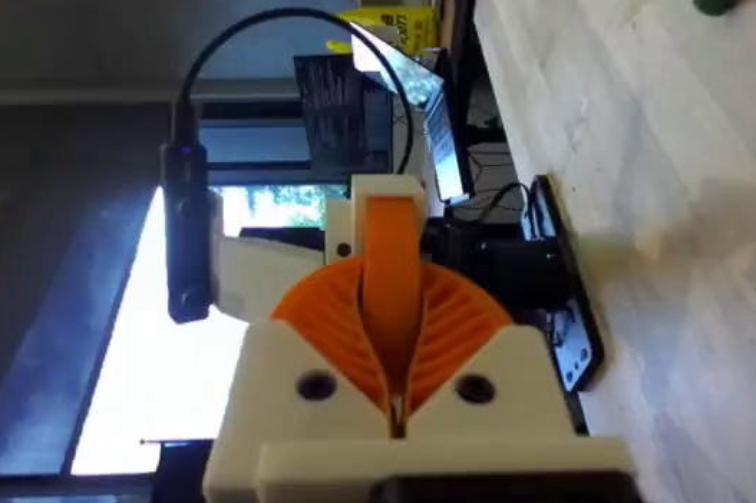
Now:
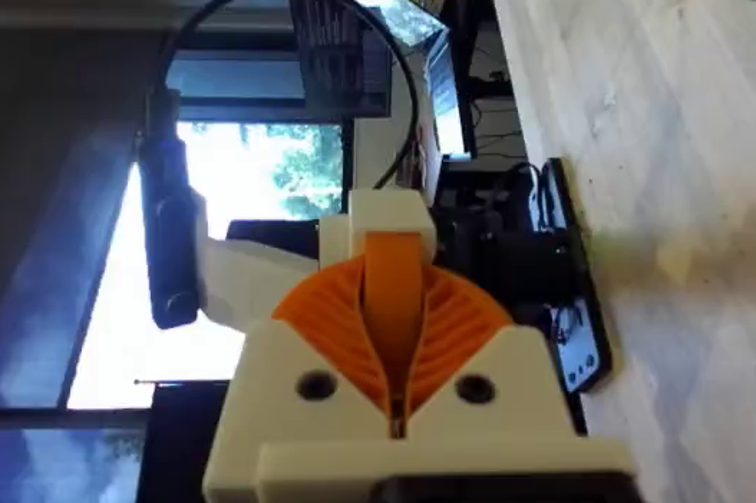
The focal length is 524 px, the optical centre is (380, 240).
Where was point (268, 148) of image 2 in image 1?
[276, 209]
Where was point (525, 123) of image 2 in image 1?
[515, 151]
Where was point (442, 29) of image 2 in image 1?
[437, 80]
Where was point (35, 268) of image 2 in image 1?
[45, 332]
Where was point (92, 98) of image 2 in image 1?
[107, 166]
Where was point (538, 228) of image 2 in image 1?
[530, 239]
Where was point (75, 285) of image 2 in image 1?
[83, 348]
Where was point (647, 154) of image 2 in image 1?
[618, 152]
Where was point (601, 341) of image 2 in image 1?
[593, 335]
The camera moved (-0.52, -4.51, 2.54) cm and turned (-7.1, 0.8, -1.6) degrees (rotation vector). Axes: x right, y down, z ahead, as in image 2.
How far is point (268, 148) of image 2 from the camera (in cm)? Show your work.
In image 1: (276, 209)
Lens distortion: small
Corrected for the turn = (276, 209) rotated by (7.1, -0.8, 1.6) degrees = (269, 140)
Disparity in y = 140 - 148 = -8 px, too small to triangulate
Depth by eye ~ 269.2 cm
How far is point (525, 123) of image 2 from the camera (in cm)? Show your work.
In image 1: (515, 151)
Lens distortion: small
Corrected for the turn = (515, 151) rotated by (7.1, -0.8, 1.6) degrees = (514, 87)
Disparity in y = 87 - 123 = -36 px
Pixels from centre = 87 - 240 = -153 px
Depth = (focal length * move down - pixels from centre * move ahead) / disparity = (524 * (-4.51) - (-153) * 2.54) / (-36) = (-2363.24 - (-388.62)) / (-36) = -1974.62 / (-36) = 54.9 cm
